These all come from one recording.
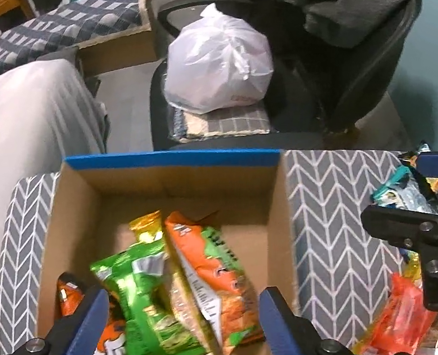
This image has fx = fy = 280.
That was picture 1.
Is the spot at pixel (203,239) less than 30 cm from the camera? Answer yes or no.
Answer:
yes
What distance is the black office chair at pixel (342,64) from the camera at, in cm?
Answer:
48.1 cm
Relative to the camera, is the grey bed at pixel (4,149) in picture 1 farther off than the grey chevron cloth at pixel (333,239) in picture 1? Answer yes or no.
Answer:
yes
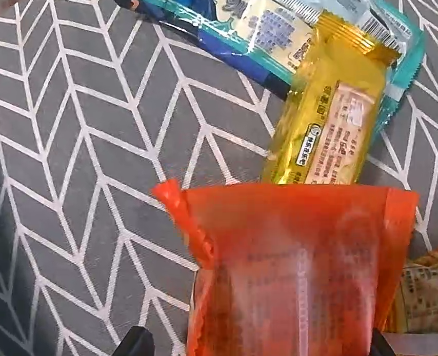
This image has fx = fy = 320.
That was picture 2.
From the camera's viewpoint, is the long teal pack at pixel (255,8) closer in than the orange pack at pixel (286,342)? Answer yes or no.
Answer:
no
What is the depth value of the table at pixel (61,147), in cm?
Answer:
14.5 cm
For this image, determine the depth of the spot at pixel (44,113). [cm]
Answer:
14.9 cm
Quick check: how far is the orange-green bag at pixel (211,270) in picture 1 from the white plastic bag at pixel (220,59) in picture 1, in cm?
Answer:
45.8 cm
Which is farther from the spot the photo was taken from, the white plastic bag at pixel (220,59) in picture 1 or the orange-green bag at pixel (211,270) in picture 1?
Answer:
the white plastic bag
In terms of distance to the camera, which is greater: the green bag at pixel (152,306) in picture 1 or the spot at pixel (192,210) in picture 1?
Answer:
the spot at pixel (192,210) in picture 1
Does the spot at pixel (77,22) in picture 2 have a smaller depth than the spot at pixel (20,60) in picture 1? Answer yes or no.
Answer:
yes
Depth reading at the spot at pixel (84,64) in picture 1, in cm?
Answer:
132.5 cm
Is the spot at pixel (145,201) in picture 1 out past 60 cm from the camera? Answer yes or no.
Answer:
no
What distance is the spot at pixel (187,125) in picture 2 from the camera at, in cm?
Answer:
14.4 cm
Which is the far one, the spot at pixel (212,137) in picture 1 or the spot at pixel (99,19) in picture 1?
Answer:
the spot at pixel (99,19) in picture 1
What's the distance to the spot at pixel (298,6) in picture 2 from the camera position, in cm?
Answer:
15.4 cm
